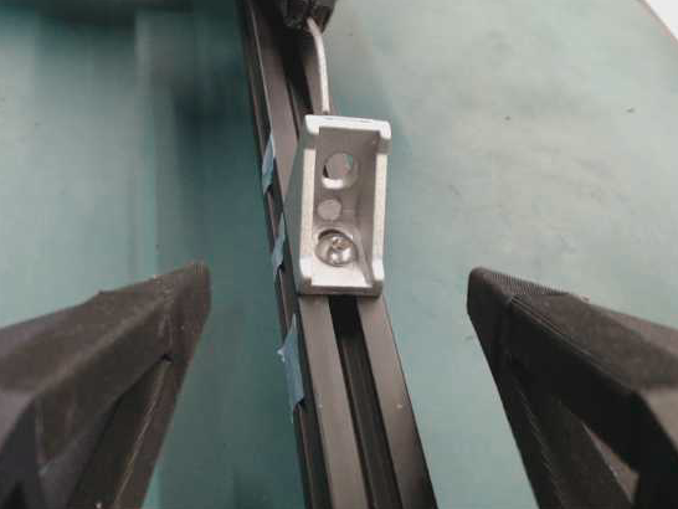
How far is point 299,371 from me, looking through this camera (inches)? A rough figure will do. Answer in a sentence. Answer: Measured from the camera, point 299,371 is 6 in away.
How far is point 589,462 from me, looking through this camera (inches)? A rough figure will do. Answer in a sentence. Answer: Measured from the camera, point 589,462 is 5 in away.
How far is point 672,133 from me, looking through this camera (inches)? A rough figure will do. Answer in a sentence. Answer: Measured from the camera, point 672,133 is 12 in away.
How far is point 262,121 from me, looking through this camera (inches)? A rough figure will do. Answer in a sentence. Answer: Measured from the camera, point 262,121 is 9 in away.
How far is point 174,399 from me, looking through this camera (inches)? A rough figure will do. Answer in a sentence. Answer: Measured from the camera, point 174,399 is 6 in away.
